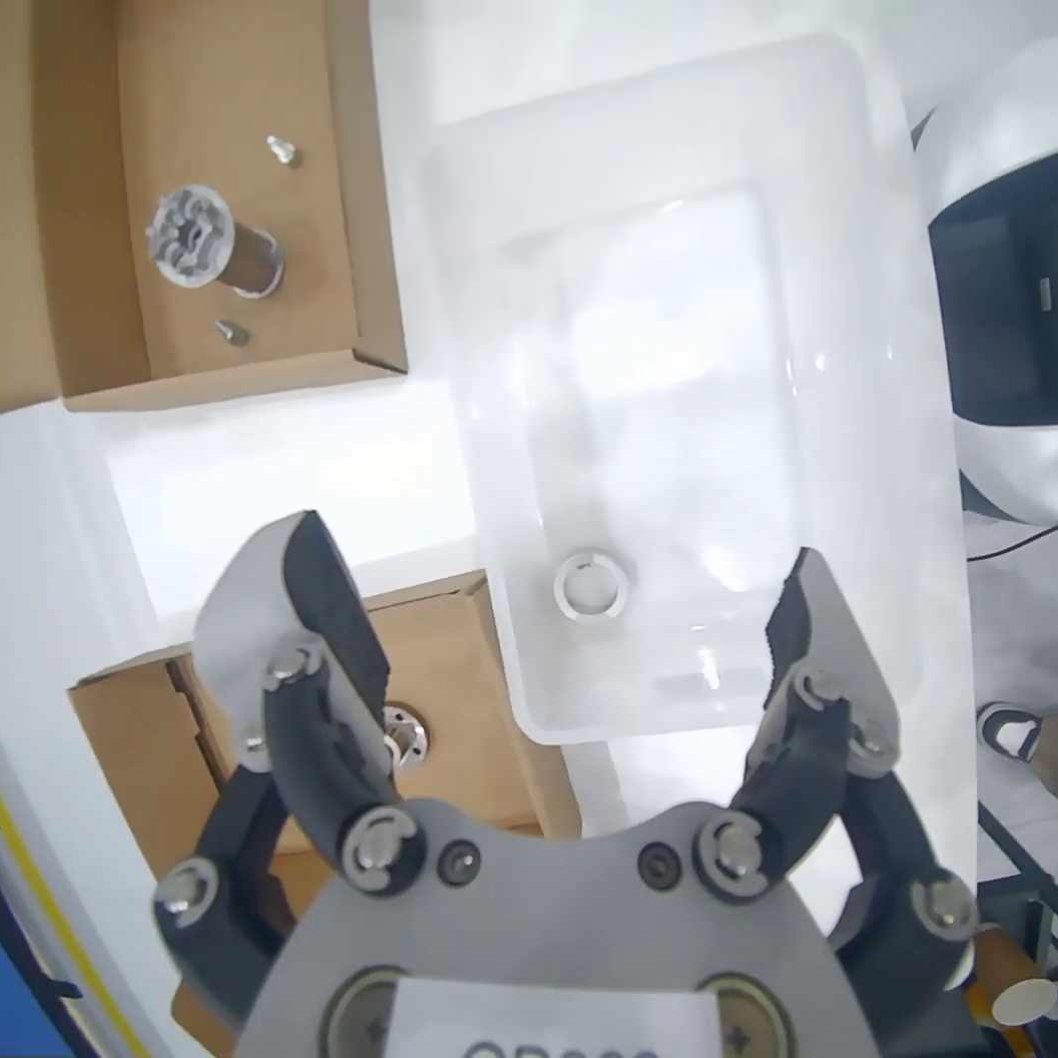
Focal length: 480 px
1. Across, is the ribbed metal cylinder bigger than 130 mm? Reply YES or NO.
NO
2. How far does the ribbed metal cylinder lie from the point of view of this shot? [mm]
265
